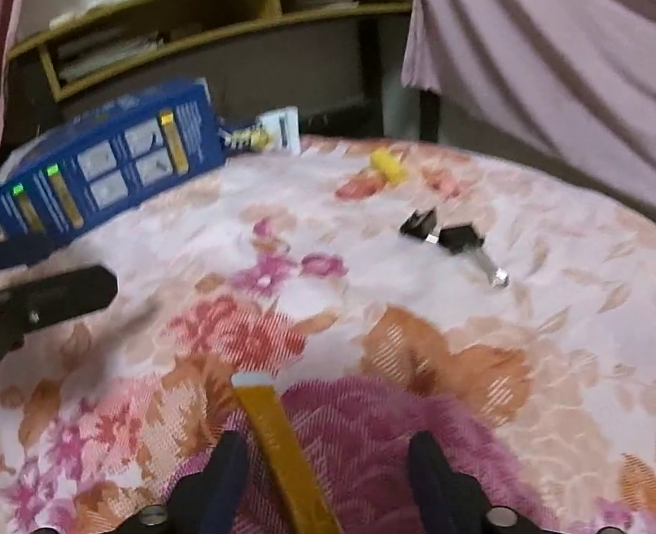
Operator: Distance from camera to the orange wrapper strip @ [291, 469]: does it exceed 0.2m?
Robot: No
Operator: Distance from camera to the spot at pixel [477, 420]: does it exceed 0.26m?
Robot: No
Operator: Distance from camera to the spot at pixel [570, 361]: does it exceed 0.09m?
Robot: Yes
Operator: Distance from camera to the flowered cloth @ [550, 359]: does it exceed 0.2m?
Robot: No
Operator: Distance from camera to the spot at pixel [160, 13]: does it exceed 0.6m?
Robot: Yes
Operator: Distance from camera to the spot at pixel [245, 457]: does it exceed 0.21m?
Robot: No
